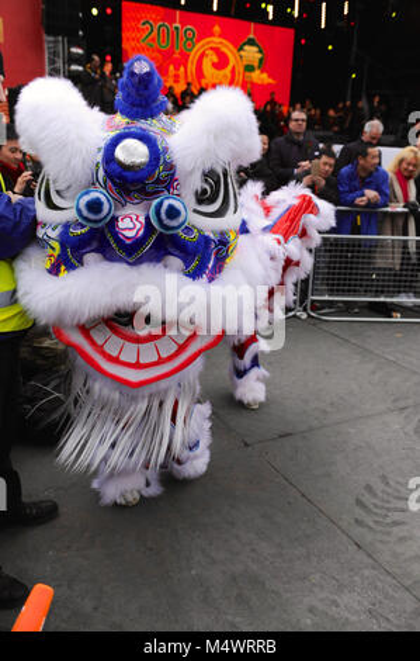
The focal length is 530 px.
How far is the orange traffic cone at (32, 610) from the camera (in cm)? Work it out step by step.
Opposite edges: (48, 585), (25, 632)
Physical size ≈ 9.0 cm
Size in the image = √((48 - 25)² + (632 - 585)²) = 52 px
Distance from the camera = focal length · physical size / size in the image = 530 · 9.0 / 52 = 91.7 cm
